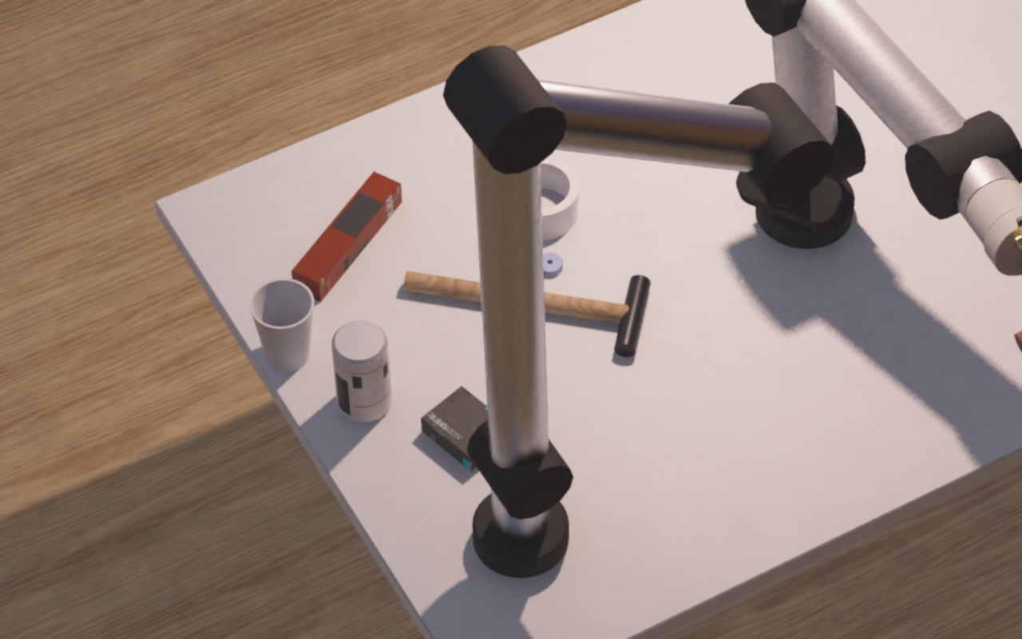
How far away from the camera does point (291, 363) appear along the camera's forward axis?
11.800ft

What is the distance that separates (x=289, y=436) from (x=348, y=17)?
0.858 meters

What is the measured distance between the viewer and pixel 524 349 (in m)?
3.118

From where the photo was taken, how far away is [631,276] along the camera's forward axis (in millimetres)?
3671

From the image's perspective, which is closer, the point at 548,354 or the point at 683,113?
the point at 683,113

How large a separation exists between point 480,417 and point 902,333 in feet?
1.762

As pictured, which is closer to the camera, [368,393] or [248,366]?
[368,393]

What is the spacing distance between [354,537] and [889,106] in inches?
47.57

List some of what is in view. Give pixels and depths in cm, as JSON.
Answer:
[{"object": "can", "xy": [362, 371], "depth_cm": 347.7}]

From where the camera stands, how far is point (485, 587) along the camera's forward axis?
341.5 centimetres

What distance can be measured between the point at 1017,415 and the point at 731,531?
0.387m

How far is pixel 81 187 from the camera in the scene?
4.680m

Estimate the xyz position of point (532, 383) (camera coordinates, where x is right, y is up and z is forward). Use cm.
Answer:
(2.3, -6.9, 317.2)

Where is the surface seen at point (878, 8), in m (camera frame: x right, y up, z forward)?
(0.493, 0.417, 3.982)

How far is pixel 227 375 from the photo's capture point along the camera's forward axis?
4447 mm

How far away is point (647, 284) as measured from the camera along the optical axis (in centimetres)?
366.2

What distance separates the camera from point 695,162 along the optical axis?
297.7 centimetres

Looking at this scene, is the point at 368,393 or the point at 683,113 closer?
the point at 683,113
